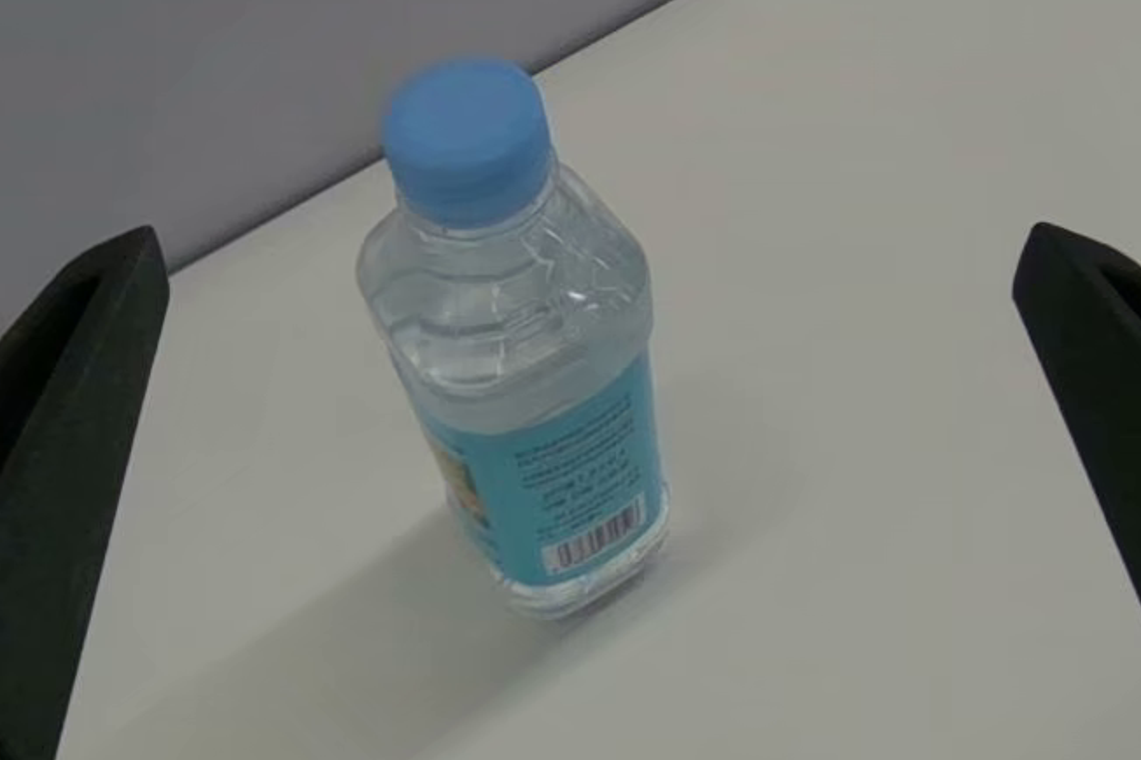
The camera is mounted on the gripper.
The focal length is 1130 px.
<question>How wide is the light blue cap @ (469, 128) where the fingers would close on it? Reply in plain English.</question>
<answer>The light blue cap @ (469, 128) measures 3.2 centimeters across.</answer>
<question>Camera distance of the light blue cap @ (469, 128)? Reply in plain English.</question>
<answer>The light blue cap @ (469, 128) appears at a camera distance of 21.8 centimeters.</answer>
